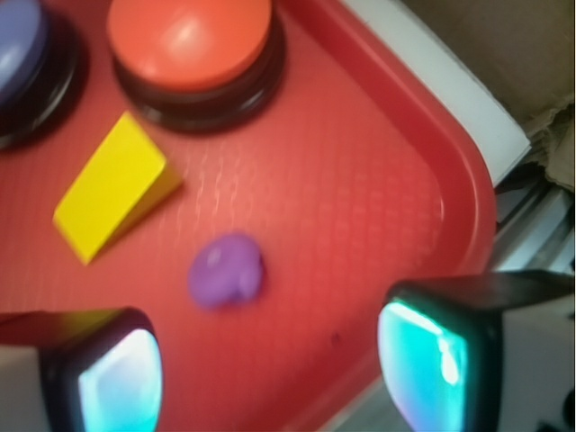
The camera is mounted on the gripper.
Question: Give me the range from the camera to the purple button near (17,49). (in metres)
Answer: 0.121

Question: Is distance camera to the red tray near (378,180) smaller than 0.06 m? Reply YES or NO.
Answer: NO

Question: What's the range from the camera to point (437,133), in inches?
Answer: 5.6

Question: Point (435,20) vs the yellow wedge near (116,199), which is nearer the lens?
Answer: yellow wedge near (116,199)

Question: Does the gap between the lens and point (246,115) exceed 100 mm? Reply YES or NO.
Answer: YES

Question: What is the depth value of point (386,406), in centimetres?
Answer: 13.1

